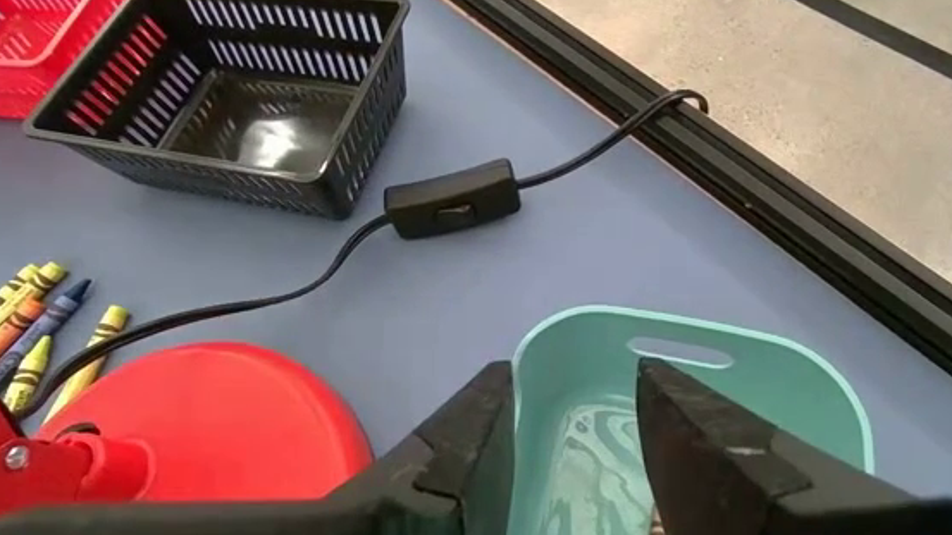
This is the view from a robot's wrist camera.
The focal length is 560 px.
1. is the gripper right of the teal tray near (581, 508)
No.
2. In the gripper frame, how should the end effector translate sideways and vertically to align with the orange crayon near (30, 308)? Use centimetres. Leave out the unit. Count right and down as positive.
(-24.8, +4.1)
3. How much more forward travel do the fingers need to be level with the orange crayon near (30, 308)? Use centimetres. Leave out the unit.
15.2
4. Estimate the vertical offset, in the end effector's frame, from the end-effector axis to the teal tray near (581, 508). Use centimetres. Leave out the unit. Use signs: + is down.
+8.8
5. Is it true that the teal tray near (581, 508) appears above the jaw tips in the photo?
No.
